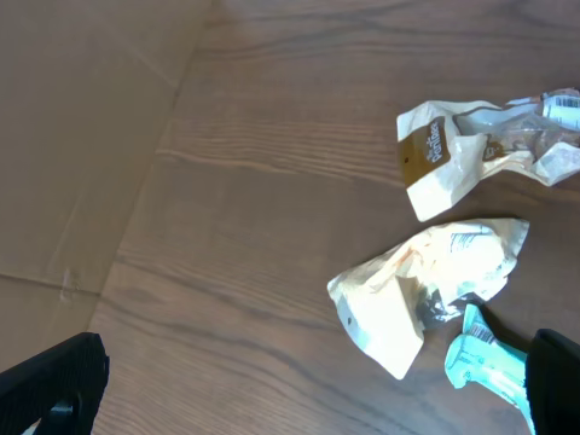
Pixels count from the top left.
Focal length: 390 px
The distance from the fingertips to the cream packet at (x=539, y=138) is 39 centimeters.
